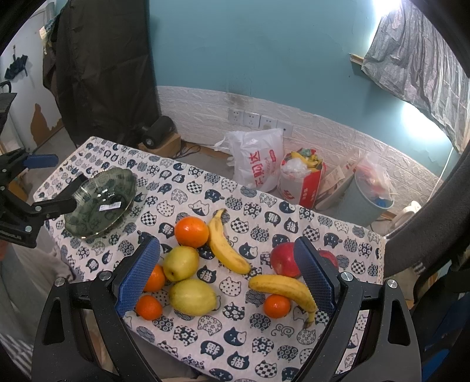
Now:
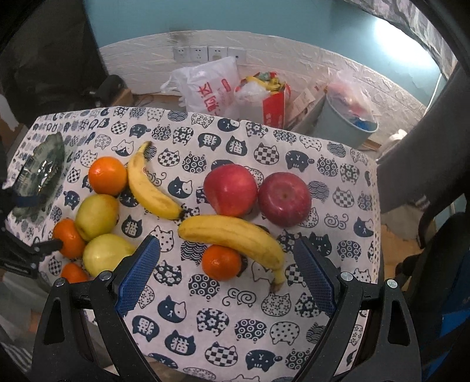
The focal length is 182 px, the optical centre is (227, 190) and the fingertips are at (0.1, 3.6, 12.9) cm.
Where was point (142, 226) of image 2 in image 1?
[216, 275]
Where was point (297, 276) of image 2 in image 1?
[321, 318]
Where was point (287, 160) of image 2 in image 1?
[324, 239]
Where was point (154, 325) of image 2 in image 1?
[220, 347]
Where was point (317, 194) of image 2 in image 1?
[341, 264]
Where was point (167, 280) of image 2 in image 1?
[233, 316]
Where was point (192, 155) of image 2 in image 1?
[259, 227]
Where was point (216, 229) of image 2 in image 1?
[281, 284]
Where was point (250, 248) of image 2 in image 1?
[300, 298]
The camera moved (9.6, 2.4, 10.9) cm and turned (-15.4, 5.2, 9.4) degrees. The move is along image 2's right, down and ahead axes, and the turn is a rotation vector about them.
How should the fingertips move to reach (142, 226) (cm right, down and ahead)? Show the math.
In image 1: (216, 275)
Lens distortion: too large to triangulate
Estimated depth: about 25.1 cm
Right of the camera: about -12.8 cm
Down from the camera: about 5.4 cm
Offset = (right, down, depth) - fingertips = (-12.8, 5.4, 25.1) - (0.1, 3.6, 12.9) = (-12.9, 1.8, 12.2) cm
If I closed now, would that point be between the fingertips? no
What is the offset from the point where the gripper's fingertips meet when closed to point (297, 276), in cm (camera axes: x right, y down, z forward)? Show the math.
In image 1: (321, 318)
Lens distortion: too large to triangulate
Estimated depth: about 21.6 cm
Right of the camera: about 9.6 cm
Down from the camera: about 11.9 cm
Offset = (right, down, depth) - fingertips = (9.6, 11.9, 21.6) - (0.1, 3.6, 12.9) = (9.5, 8.3, 8.7) cm
If I closed now, would that point be between the fingertips? no
